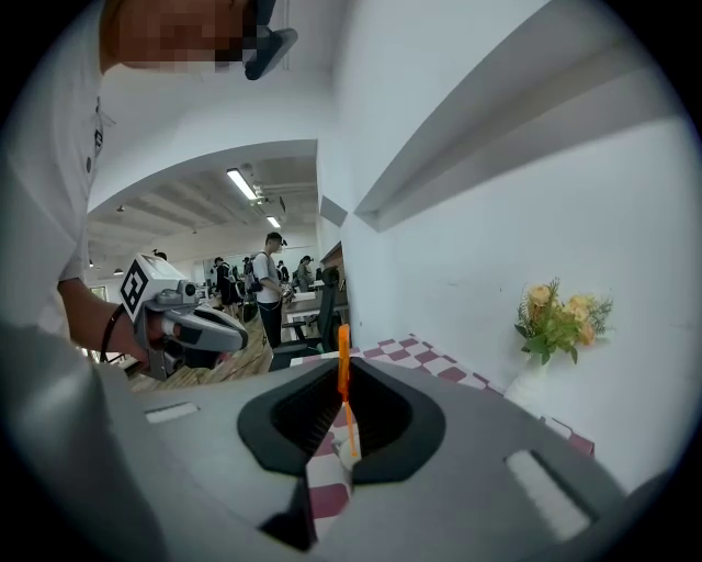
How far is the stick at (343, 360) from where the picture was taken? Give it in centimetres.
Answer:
approximately 9.9 centimetres
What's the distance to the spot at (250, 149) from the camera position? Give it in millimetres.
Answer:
approximately 994 millimetres
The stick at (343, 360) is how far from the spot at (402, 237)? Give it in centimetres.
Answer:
approximately 79.1 centimetres
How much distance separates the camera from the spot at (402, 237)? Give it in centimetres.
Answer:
approximately 80.1 centimetres
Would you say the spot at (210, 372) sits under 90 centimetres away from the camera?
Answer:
no
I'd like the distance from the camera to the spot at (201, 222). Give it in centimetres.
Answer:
approximately 450.6 centimetres
